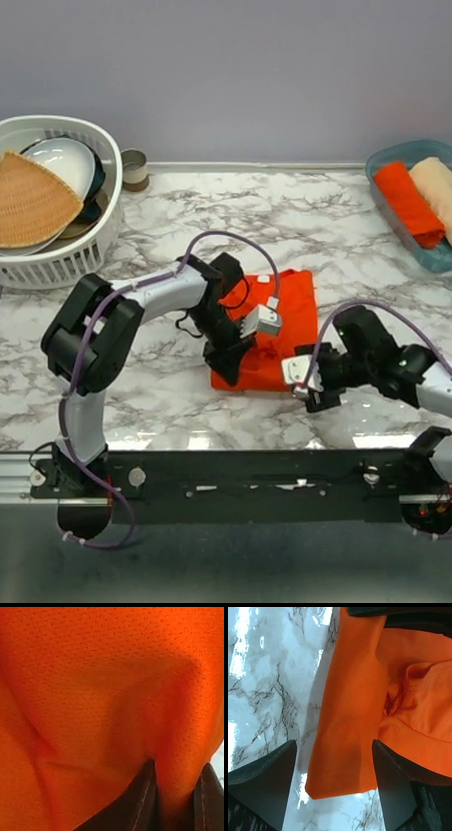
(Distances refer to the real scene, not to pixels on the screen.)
Euclidean the spot at (12, 750)–the spot at (90, 669) ... 5cm.
the spot at (193, 662) depth estimate ... 10cm.
camera range gap the spot at (12, 750) over the shirt at (88, 616) ... 4cm.
the spot at (103, 621) depth estimate ... 11cm.
the spot at (221, 759) → the shirt at (88, 616) length ... 11cm.
measured depth of the spot at (221, 759) ... 19cm.
closest between the spot at (90, 669) and the spot at (109, 766) ... The spot at (90, 669).
